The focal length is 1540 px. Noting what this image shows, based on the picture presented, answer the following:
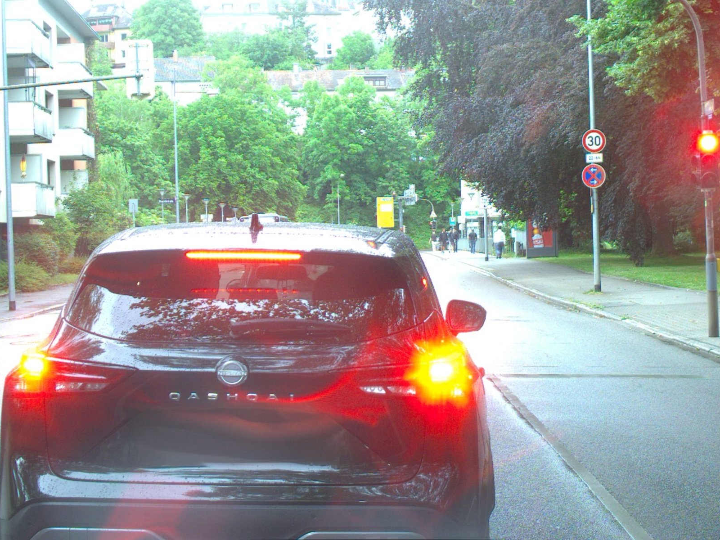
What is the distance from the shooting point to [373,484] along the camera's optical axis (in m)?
5.15

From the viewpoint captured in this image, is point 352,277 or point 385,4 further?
point 385,4

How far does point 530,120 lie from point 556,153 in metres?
1.54

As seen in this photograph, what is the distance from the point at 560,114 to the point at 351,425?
151 ft

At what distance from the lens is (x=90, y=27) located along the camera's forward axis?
71796 mm

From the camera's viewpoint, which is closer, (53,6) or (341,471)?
(341,471)

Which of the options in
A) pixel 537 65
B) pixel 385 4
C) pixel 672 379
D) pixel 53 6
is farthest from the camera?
pixel 385 4

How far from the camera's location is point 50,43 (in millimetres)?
53596

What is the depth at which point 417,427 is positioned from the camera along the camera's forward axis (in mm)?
5164

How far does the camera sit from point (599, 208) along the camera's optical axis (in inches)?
2580

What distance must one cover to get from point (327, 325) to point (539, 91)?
51.3 metres

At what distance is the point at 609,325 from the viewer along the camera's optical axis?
2693 centimetres

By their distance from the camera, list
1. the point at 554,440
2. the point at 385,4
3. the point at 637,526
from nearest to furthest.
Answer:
the point at 637,526
the point at 554,440
the point at 385,4

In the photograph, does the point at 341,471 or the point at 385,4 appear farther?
the point at 385,4

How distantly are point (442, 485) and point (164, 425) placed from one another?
94 cm

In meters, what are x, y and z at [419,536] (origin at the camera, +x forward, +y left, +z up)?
(5.11, -0.20, -0.88)

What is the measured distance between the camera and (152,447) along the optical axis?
17.0 feet

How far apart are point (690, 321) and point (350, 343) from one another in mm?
22770

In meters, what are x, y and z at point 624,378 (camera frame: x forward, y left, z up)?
(17.62, -3.03, -1.24)

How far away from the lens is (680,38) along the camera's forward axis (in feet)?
103

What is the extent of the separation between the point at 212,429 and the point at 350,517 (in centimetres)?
54

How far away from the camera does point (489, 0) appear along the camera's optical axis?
6579cm

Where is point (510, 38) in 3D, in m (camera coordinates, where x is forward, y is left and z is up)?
(56.91, -5.55, 8.52)
